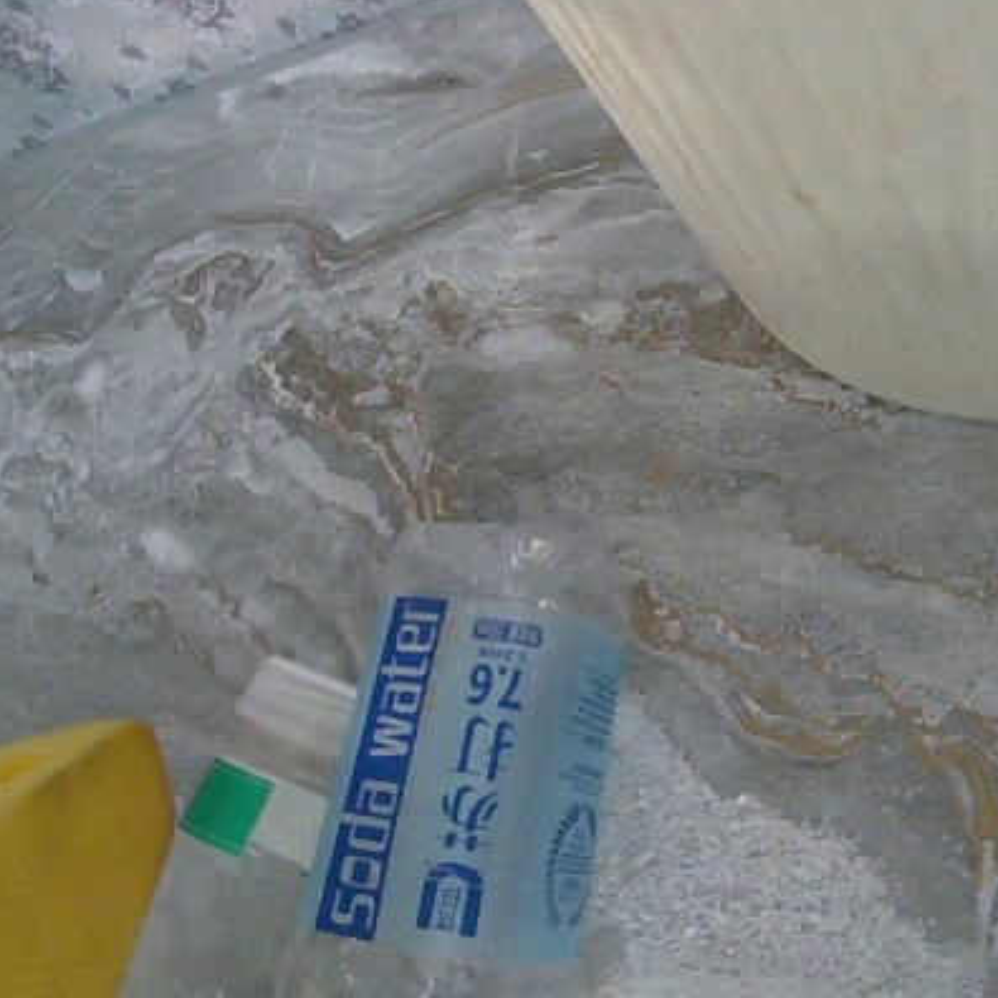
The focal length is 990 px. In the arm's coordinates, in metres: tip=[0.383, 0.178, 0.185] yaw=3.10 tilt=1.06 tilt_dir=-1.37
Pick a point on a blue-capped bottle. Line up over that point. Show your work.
Blue-capped bottle: pixel (450, 877)
Spot straight below the gripper: (943, 904)
Offset right in the image: about -0.092 m
Offset up in the image: about 0.004 m
Image right, in the arm's axes = (cos(yaw), sin(yaw)) = (cos(3.10), sin(3.10)) = (-0.999, 0.042)
Image up, in the arm's axes = (-sin(yaw), cos(yaw)) = (-0.042, -0.999)
Move = offset right * image right + offset up * image up = -0.092 * (-0.999, 0.042) + 0.004 * (-0.042, -0.999) = (0.092, -0.008) m
Target = tip + move = (0.383, 0.178) + (0.092, -0.008) = (0.475, 0.170) m
Distance to move = sqrt(0.092^2 + (-0.008)^2) = 0.092 m
Lined up already (within 0.02 m)? 0.092 >= 0.02, so no
